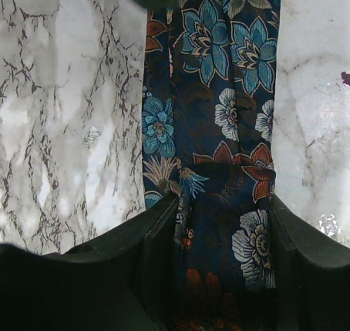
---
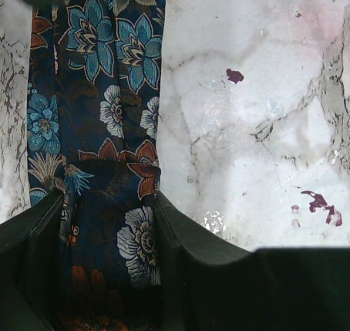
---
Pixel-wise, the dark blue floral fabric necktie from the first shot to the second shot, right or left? Left.
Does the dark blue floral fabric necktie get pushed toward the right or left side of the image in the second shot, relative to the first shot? Left.
